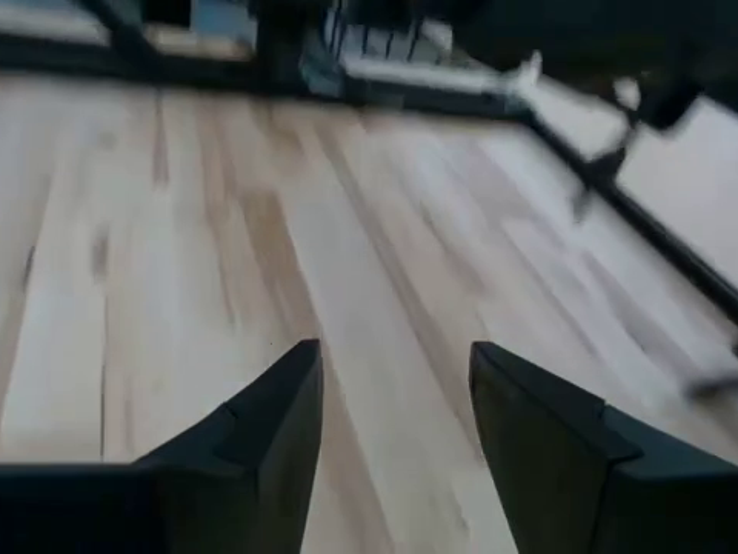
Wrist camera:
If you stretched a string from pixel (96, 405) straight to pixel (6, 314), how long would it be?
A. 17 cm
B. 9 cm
B. 9 cm

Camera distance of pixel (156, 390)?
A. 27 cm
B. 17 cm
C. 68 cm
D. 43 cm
A. 27 cm

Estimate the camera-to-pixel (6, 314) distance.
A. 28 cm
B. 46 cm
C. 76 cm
A. 28 cm

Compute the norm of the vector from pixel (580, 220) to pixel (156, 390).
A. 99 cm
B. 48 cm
B. 48 cm

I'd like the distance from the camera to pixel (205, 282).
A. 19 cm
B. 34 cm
B. 34 cm

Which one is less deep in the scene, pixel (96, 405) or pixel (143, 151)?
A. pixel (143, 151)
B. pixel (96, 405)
B. pixel (96, 405)

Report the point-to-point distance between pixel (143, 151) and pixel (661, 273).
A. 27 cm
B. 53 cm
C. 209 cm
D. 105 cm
B. 53 cm

